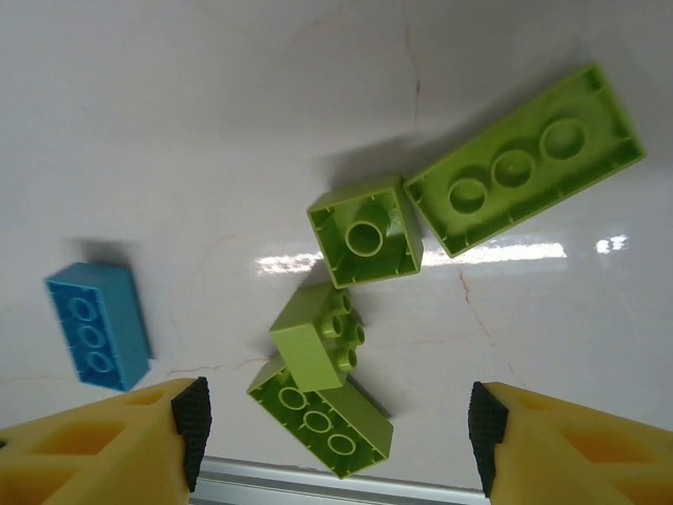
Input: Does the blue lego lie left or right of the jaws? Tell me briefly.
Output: Left, no doubt.
